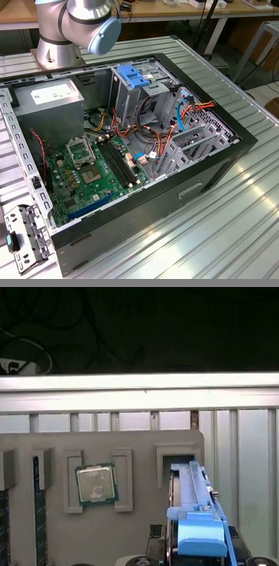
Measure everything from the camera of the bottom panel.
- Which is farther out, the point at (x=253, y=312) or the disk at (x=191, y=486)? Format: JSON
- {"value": "point at (x=253, y=312)"}
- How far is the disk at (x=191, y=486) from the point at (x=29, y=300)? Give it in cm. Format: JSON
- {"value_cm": 116.9}
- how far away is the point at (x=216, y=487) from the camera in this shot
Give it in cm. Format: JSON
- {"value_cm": 33.8}
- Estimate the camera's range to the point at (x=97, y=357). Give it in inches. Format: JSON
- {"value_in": 46.3}
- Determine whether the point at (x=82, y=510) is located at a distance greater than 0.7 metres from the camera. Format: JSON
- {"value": false}
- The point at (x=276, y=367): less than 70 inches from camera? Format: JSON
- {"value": true}
